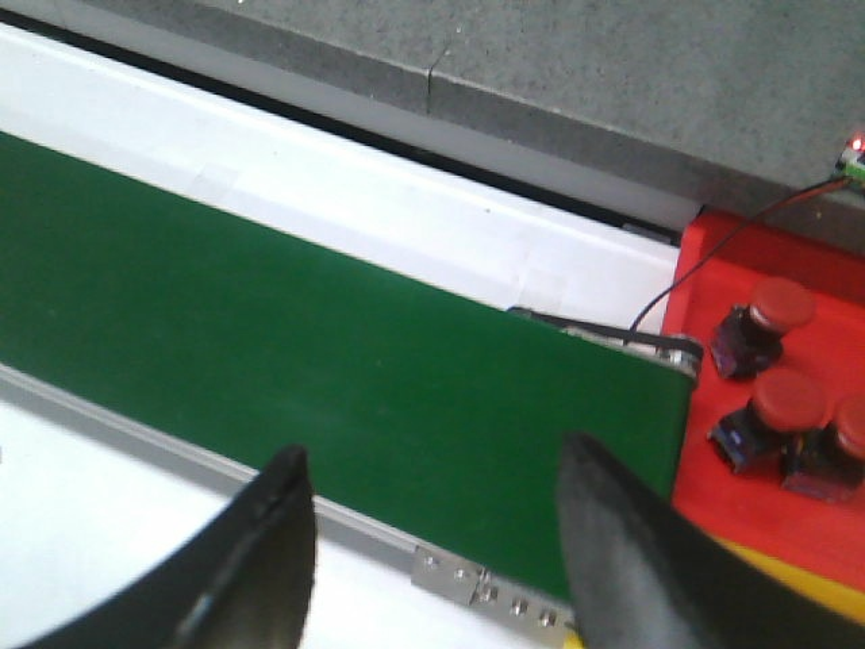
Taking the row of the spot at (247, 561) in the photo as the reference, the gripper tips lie above it.
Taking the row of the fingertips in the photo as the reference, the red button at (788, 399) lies above it.
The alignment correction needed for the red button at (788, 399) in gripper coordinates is 19 centimeters right and 10 centimeters down.
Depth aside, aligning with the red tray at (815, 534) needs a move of 23 centimeters right and 19 centimeters down.
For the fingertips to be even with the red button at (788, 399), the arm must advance 23 centimeters.
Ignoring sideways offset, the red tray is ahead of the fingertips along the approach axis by 23 centimeters.
